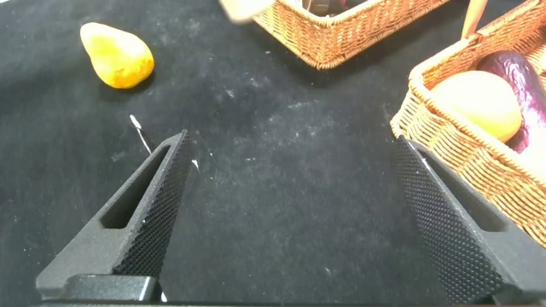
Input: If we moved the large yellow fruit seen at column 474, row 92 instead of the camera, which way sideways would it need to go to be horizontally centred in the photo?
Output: left
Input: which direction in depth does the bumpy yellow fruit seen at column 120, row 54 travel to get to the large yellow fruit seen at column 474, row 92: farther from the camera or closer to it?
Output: closer
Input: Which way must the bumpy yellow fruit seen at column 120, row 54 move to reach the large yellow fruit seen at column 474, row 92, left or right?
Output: right
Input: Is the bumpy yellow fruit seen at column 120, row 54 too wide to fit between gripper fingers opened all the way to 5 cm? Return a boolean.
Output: true
